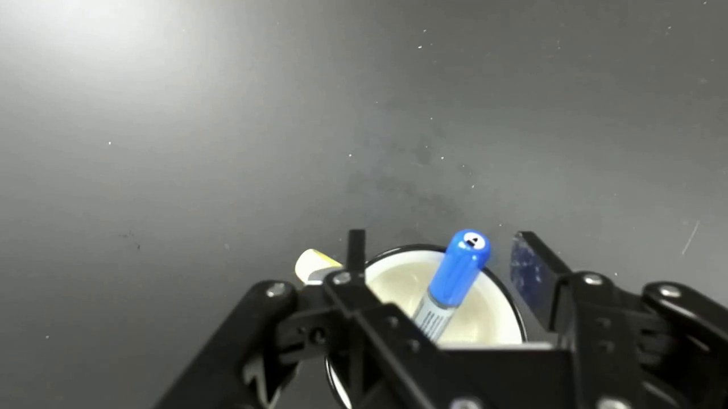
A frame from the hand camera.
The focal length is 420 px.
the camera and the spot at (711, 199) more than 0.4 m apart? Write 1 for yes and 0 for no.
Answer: 0
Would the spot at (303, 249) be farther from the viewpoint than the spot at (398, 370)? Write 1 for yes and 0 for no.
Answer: 1
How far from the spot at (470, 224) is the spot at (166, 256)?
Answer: About 0.212 m
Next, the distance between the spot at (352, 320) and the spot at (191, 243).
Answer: About 0.227 m
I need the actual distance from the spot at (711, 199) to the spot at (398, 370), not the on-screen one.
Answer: About 0.296 m
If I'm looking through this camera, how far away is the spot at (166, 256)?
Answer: About 0.292 m
